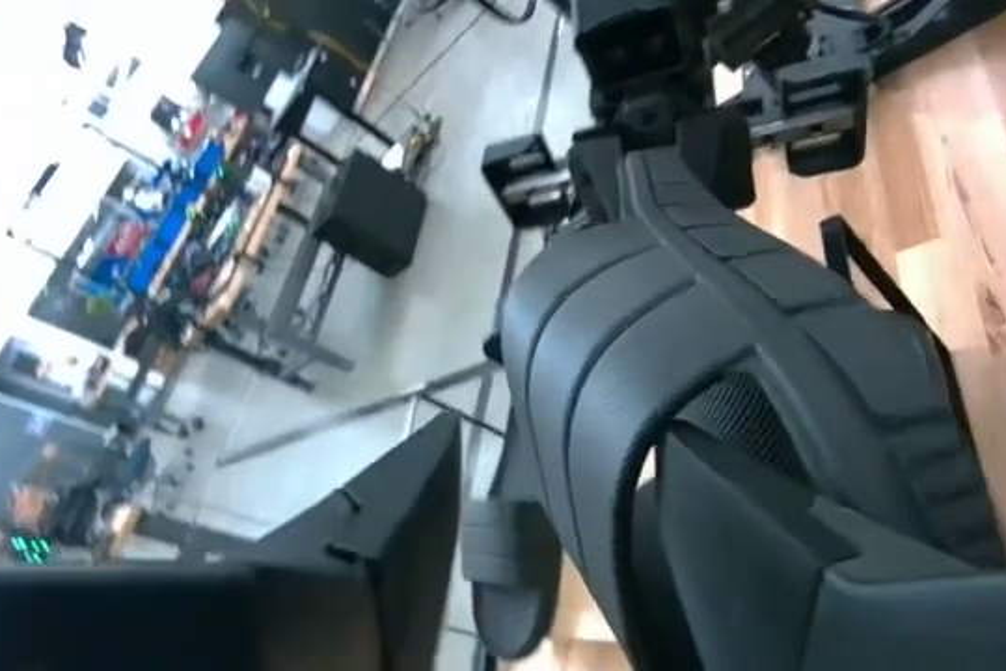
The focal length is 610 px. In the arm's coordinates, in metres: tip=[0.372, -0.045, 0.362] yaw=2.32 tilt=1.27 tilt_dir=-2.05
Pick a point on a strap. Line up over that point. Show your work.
Strap: at (606, 420)
Going straight down, the gripper lands at: (582, 453)
Gap right in the picture ≈ 0.008 m
Gap up in the picture ≈ 0.002 m
Picture right, in the arm's axes = (cos(yaw), sin(yaw)) = (cos(2.32), sin(2.32)) = (-0.681, 0.732)
Picture up, in the arm's axes = (-sin(yaw), cos(yaw)) = (-0.732, -0.681)
Move = gap right × picture right + gap up × picture up = 0.008 × (-0.681, 0.732) + 0.002 × (-0.732, -0.681) = (-0.007, 0.004) m
Target = tip + move = (0.372, -0.045) + (-0.007, 0.004) = (0.365, -0.041) m
Distance to move = √((-0.007)² + 0.004²) = 0.008 m
Already lined up (within 0.02 m)? 0.008 < 0.02, so yes
